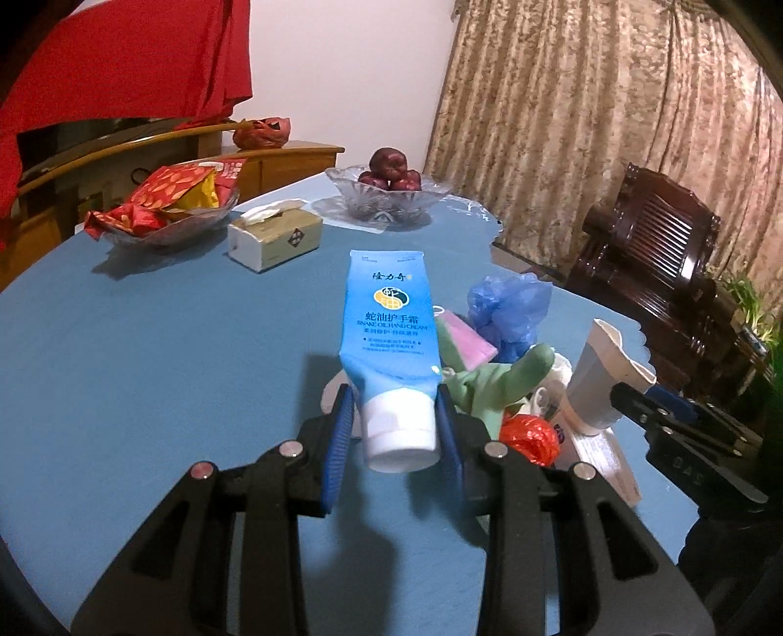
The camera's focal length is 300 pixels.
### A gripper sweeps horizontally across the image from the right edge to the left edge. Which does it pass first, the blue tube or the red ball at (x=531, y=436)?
the red ball

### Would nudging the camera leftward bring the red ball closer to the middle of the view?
no

